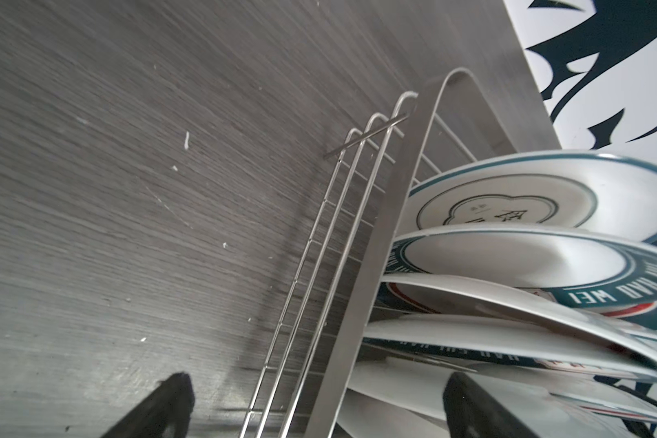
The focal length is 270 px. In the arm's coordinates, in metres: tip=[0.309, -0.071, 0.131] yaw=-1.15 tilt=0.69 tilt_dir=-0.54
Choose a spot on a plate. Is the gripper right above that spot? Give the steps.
Plate: pixel (619, 196)
Going straight down, the gripper lands at: (216, 297)
Offset right in the picture ≈ 0.166 m
Offset up in the picture ≈ 0.064 m
Picture right, in the arm's axes = (cos(yaw), sin(yaw)) = (cos(-1.15), sin(-1.15)) = (0.408, -0.913)
Picture up, in the arm's axes = (-sin(yaw), cos(yaw)) = (0.913, 0.408)
Move = offset right × picture right + offset up × picture up = 0.166 × (0.408, -0.913) + 0.064 × (0.913, 0.408) = (0.126, -0.125) m
New position = tip + move = (0.309, -0.071) + (0.126, -0.125) = (0.435, -0.196) m
Distance to move = √(0.126² + (-0.125)²) = 0.177 m
Lined up (within 0.02 m)? 0.177 ≥ 0.02, so no
